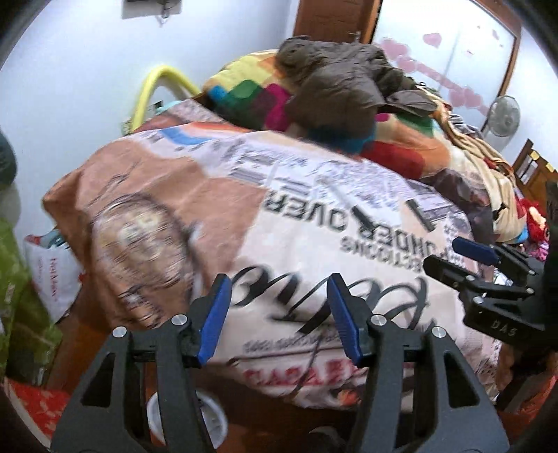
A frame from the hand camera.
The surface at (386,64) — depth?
44.7 cm.
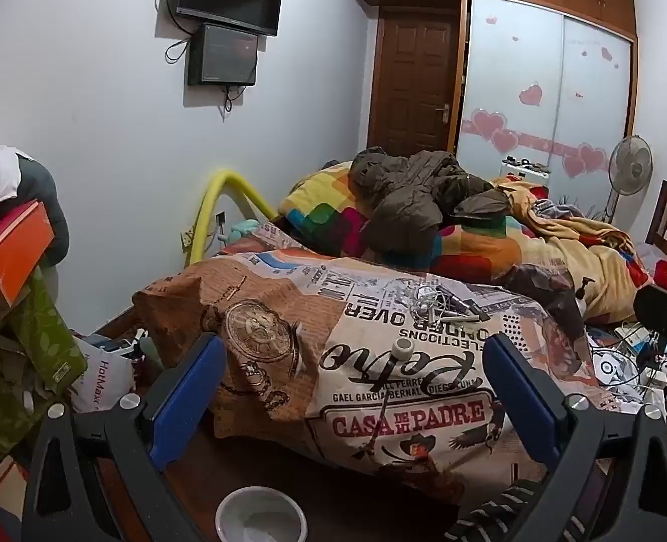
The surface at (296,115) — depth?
190.4 cm.
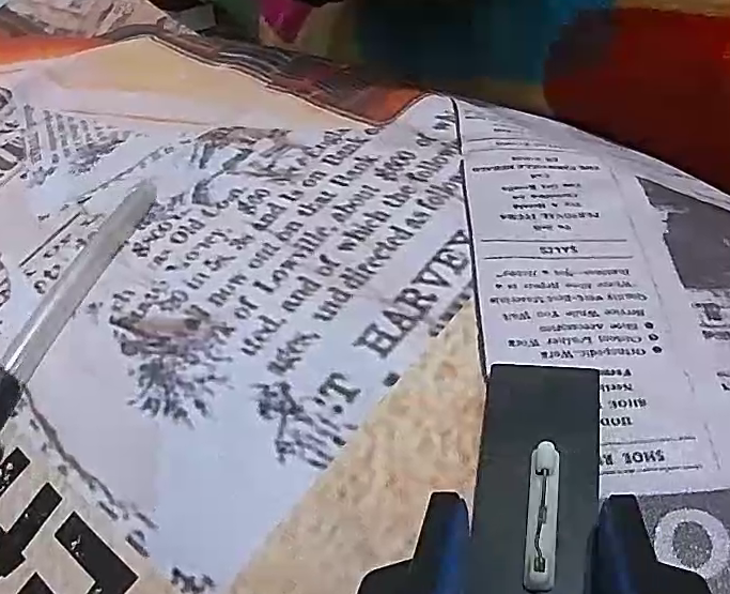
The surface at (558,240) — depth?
17.5 cm.
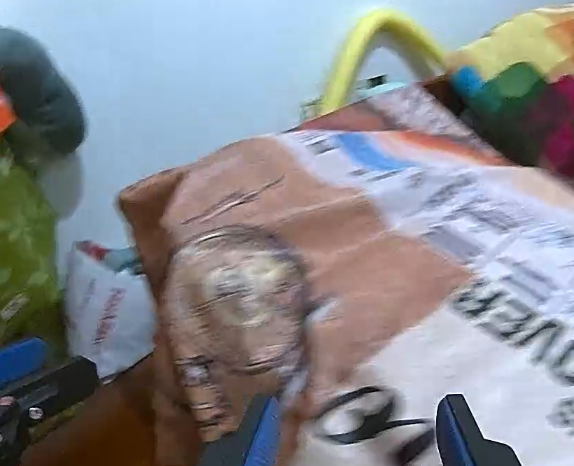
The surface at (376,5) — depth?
121.3 cm.
